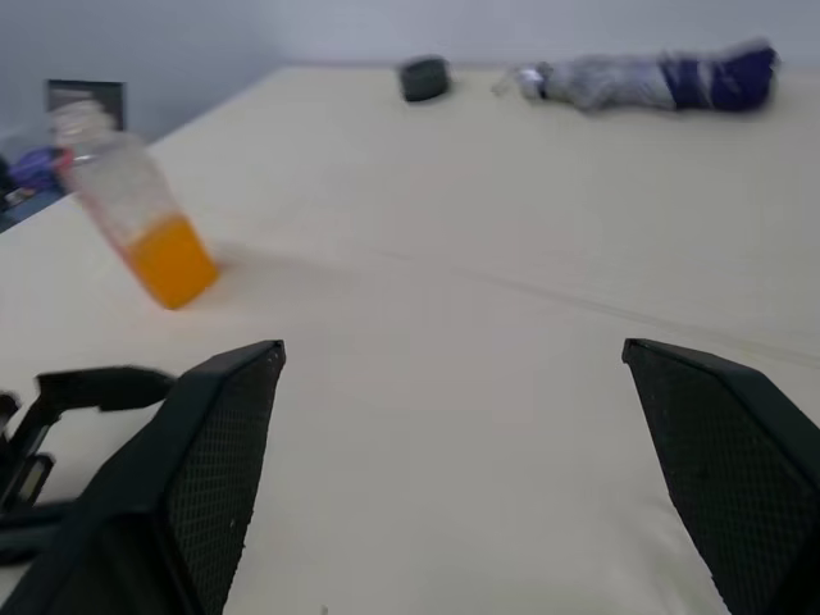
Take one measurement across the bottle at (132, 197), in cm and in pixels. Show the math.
Physical size ≈ 6.2 cm
Endpoints: (98, 224), (162, 175)
Size in pixels = √((162 - 98)² + (224 - 175)²) = 81 px
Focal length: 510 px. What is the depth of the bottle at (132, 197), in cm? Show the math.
Distance from the camera = focal length × physical size / size in pixels = 510 × 6.2 / 81 = 39.0 cm
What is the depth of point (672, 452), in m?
0.087
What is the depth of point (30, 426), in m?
0.269
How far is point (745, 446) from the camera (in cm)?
6.7
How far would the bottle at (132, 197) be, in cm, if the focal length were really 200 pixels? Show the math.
Distance from the camera = focal length × physical size / size in pixels = 200 × 6.2 / 81 = 15.3 cm
